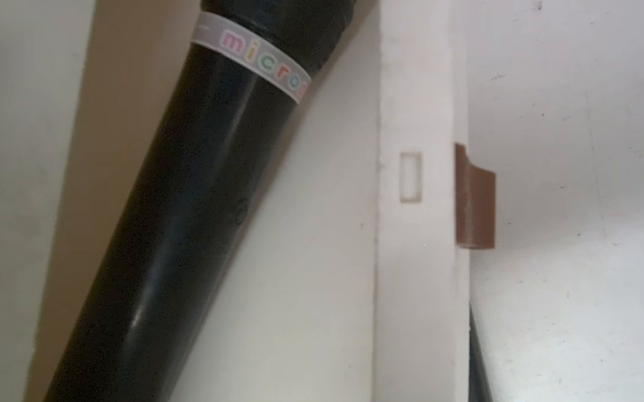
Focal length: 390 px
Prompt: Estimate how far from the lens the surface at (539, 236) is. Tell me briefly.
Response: About 19.6 centimeters from the camera.

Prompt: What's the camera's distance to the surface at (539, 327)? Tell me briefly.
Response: Around 18.9 centimeters.

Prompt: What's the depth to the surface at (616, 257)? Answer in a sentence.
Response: The depth is 17.9 centimeters.

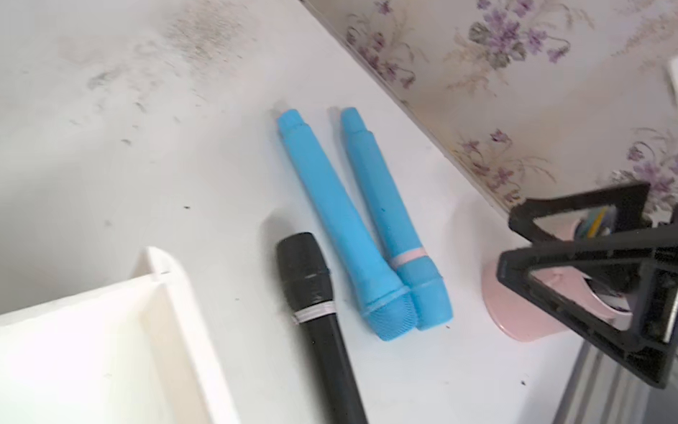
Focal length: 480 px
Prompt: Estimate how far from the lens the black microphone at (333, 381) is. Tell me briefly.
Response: About 41.1 centimeters from the camera.

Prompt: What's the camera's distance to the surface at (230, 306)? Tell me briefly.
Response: Around 41.4 centimeters.

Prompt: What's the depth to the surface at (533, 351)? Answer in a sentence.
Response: The depth is 56.4 centimeters.

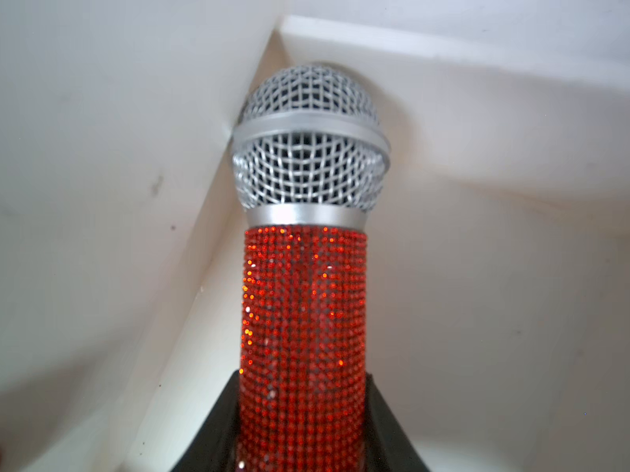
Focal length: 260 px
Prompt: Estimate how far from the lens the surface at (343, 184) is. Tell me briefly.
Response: About 7.2 centimeters from the camera.

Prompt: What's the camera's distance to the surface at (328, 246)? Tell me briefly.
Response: Around 7.0 centimeters.

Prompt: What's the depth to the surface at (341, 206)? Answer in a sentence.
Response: The depth is 7.2 centimeters.

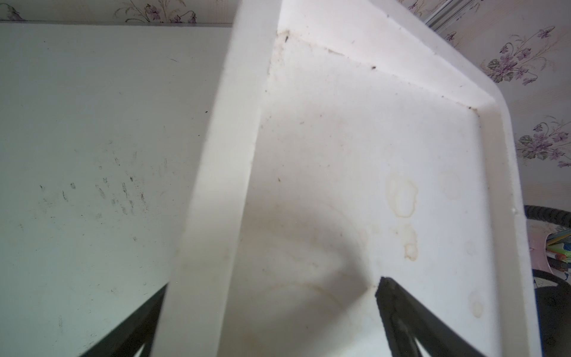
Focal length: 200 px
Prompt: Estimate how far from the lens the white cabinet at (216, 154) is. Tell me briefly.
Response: About 6.9 centimeters from the camera.

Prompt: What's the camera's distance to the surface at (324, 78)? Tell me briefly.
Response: Around 11.0 centimeters.

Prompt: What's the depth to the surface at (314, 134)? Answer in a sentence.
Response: The depth is 10.5 centimeters.

